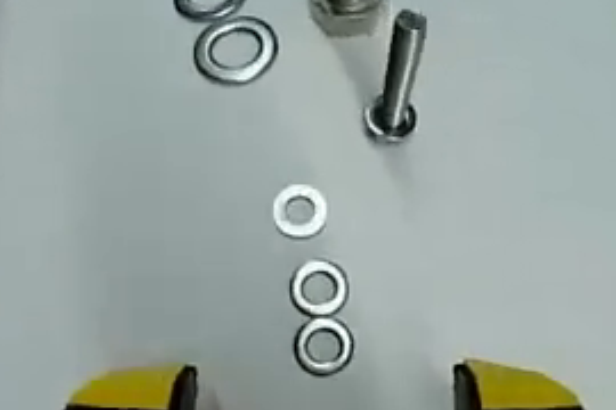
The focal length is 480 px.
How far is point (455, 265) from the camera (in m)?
0.159
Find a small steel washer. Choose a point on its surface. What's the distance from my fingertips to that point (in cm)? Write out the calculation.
Where the fingertips would meet: pixel (346, 353), depth: about 12.8 cm
Small steel washer: pixel (236, 76), depth: about 19.5 cm
Ahead = object depth - fingertip depth = 19.5 - 12.8 = 6.7 cm
Right of the fingertips: about -4.0 cm
Down from the fingertips: about -8.9 cm
Straight-line distance = sqrt(ahead^2 + right^2 + down^2) = sqrt(6.7^2 + (-4.0)^2 + (-8.9)^2) = 11.8 cm
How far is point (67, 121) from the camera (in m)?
0.191
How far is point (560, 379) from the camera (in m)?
0.139
